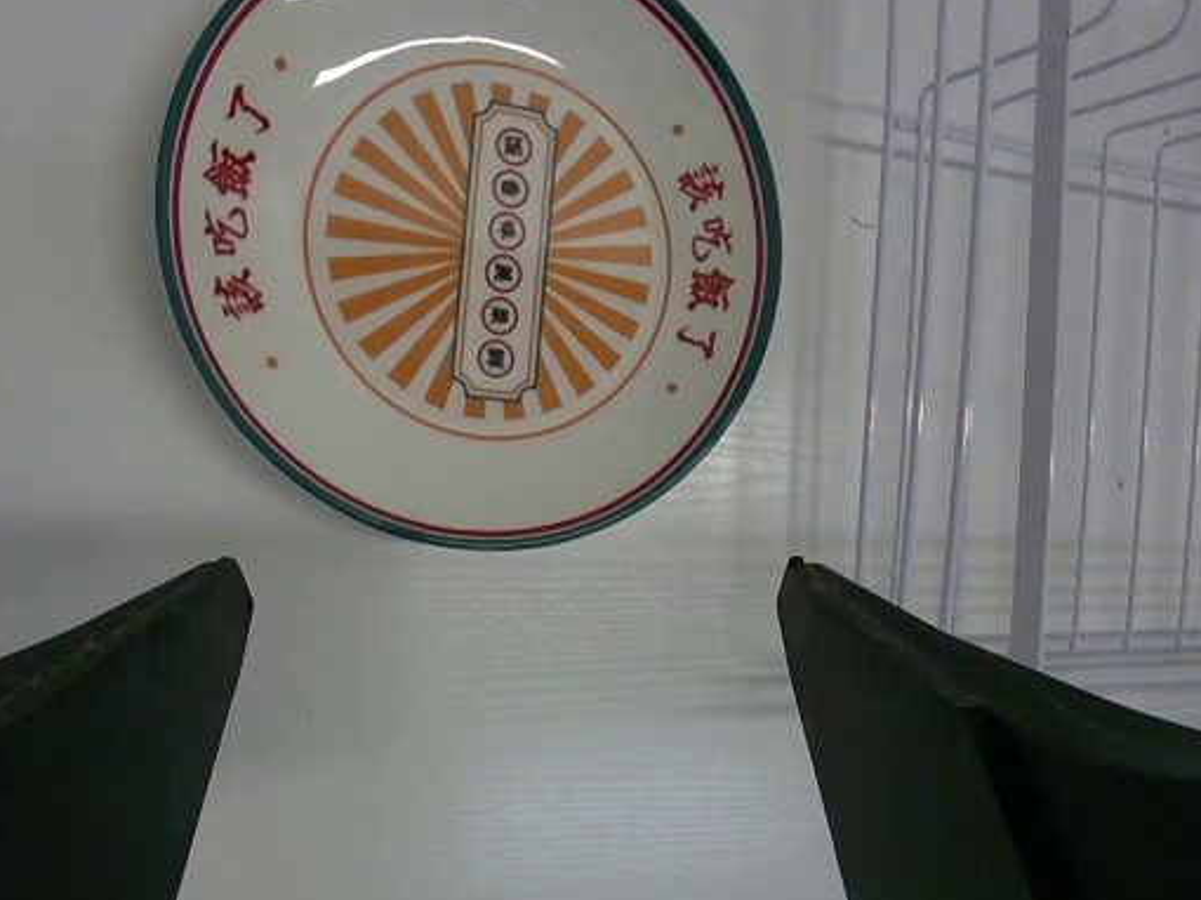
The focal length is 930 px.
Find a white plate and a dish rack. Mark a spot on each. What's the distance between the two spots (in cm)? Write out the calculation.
White plate: at (472, 203), depth ≈ 30.1 cm
Dish rack: at (1077, 434), depth ≈ 39.3 cm
Difference across the image ≈ 26.1 cm
Depth difference = 39.3 - 30.1 = 9.2 cm
Straight-line distance = sqrt(difference across the image^2 + depth difference^2) = sqrt(26.1^2 + 9.2^2) = 27.7 cm
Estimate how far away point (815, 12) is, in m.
0.35
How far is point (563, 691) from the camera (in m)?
0.32
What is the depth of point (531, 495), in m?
0.30
